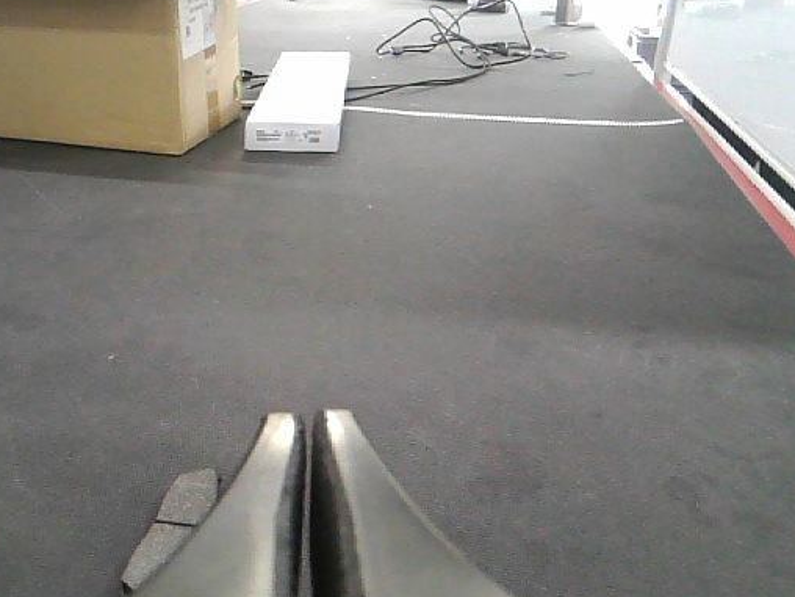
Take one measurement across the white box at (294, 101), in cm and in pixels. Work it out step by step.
True span ≈ 13.5 cm
Edges: (257, 101), (343, 101)
Apparent span = 343 - 257 = 86 px
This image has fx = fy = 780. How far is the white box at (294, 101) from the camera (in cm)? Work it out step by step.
Distance from the camera = focal length * true span / apparent span = 780 * 13.5 / 86 = 122.4 cm
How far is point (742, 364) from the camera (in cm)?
61.9
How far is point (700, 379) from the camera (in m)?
0.598
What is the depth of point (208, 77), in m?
1.174
